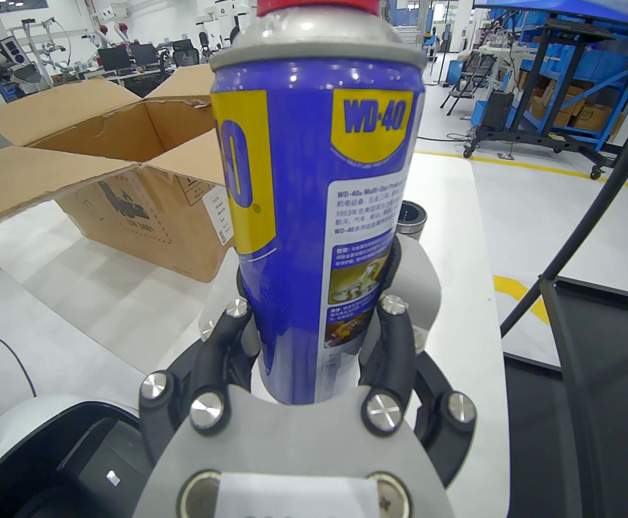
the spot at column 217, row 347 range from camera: 0.075 meters
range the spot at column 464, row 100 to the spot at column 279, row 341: 4.763 meters
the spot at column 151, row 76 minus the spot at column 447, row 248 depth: 3.401 meters
